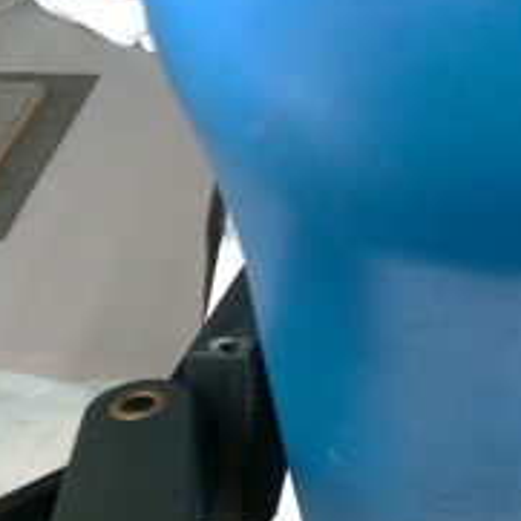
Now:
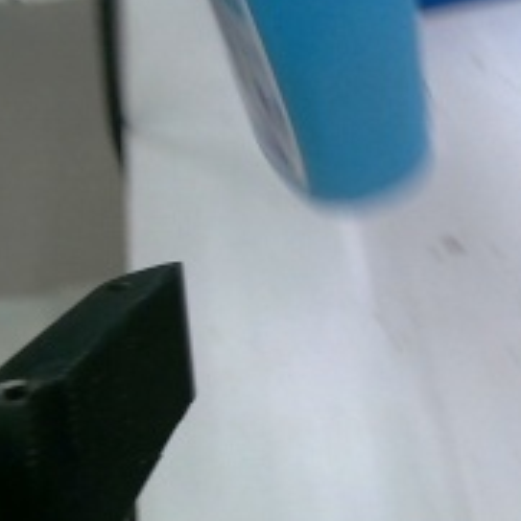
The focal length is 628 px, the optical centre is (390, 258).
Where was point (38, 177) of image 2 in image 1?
[118, 218]
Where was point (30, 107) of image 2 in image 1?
[128, 150]
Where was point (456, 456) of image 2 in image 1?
out of view
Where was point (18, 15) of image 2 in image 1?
[142, 64]
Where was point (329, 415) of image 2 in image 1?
out of view
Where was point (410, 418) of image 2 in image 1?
out of view
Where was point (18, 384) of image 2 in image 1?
on the gripper
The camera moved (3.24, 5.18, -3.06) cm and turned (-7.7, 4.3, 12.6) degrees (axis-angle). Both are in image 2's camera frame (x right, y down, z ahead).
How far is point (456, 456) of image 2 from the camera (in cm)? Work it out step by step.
Same point in image 1: out of view, so can't triangulate
Depth by eye ≈ 25.8 cm
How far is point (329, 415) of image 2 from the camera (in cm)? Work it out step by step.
Same point in image 1: out of view, so can't triangulate
Depth by eye ≈ 27.2 cm
